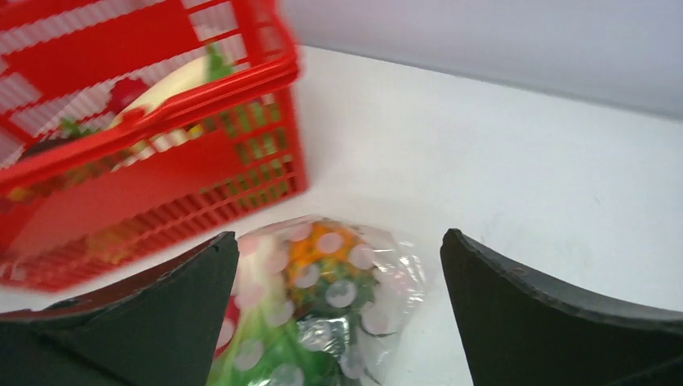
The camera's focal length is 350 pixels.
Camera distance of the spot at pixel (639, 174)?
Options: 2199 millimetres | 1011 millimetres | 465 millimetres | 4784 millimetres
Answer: 465 millimetres
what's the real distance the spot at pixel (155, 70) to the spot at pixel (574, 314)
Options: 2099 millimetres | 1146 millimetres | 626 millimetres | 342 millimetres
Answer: 626 millimetres
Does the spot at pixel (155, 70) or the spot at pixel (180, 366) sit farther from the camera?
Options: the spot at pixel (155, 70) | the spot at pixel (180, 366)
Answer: the spot at pixel (155, 70)
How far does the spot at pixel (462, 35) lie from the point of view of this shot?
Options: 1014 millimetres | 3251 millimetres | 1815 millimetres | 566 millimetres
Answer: 566 millimetres
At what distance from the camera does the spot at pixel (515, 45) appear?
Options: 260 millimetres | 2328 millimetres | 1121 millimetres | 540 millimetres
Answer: 540 millimetres
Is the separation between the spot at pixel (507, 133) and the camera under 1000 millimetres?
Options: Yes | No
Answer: Yes
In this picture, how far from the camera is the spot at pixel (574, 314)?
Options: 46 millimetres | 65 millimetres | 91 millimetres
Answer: 65 millimetres
